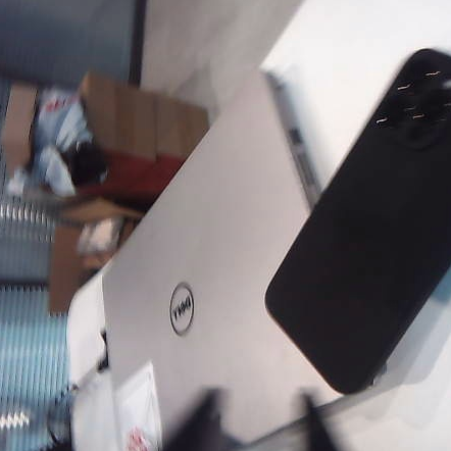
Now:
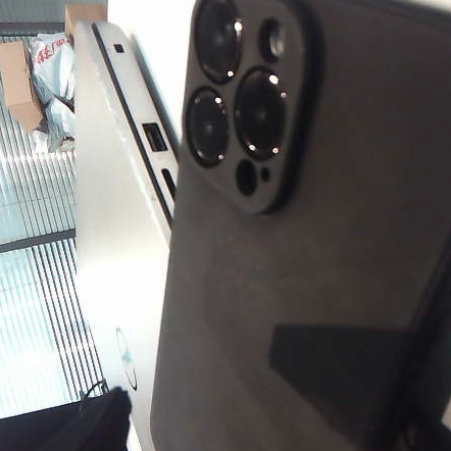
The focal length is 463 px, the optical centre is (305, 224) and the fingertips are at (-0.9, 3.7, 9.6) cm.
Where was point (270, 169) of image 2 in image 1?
[434, 129]
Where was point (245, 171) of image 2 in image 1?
[415, 131]
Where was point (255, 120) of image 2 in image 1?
[429, 110]
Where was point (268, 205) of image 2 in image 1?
[428, 143]
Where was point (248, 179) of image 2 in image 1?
[415, 134]
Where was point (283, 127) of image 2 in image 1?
[445, 112]
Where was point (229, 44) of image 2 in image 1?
[424, 80]
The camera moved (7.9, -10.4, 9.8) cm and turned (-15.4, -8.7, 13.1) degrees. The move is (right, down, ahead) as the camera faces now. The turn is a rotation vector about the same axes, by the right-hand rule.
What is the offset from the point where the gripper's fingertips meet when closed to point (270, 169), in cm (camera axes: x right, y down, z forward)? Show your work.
Match in image 1: (434, 129)
Lens distortion: small
Without the rotation = (434, 129) rotated by (15.4, 8.7, -13.1) degrees = (487, -63)
Parallax in y = -63 - 169 = -232 px
Pixels from centre = -63 - 224 = -287 px
Depth = (focal length * move down - pixels from centre * move ahead) / parallax = (463 * (-10.4) - (-287) * 9.8) / (-232) = (-4815.2 - (-2812.6)) / (-232) = -2002.6 / (-232) = 8.6 cm
Right of the camera = (x - centre x) * depth / focal length = (270 - 305) * 8.6 / 463 = -0.7 cm
Down from the camera = (y - centre y) * depth / focal length = (169 - 224) * 8.6 / 463 = -1.0 cm
From the fingertips = (right, down, depth) - fingertips = (-0.7, -1.0, 8.6) - (-0.9, 3.7, 9.6) = (0.2, -4.7, -1.0) cm
Between the fingers? no
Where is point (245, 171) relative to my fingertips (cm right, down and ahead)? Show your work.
Match in image 1: (415, 131)
Lens distortion: small
Without the rotation = (415, 131) rotated by (15.4, 8.7, -13.1) degrees = (465, -53)
Parallax in y = -53 - 171 = -224 px
Pixels from centre = -53 - 224 = -277 px
Depth = (focal length * move down - pixels from centre * move ahead) / parallax = (463 * (-10.4) - (-277) * 9.8) / (-224) = (-4815.2 - (-2714.6)) / (-224) = -2100.6 / (-224) = 9.4 cm
Right of the camera = (x - centre x) * depth / focal length = (245 - 305) * 9.4 / 463 = -1.2 cm
Down from the camera = (y - centre y) * depth / focal length = (171 - 224) * 9.4 / 463 = -1.1 cm
From the fingertips = (right, down, depth) - fingertips = (-1.2, -1.1, 9.4) - (-0.9, 3.7, 9.6) = (-0.3, -4.8, -0.2) cm
Between the fingers? no
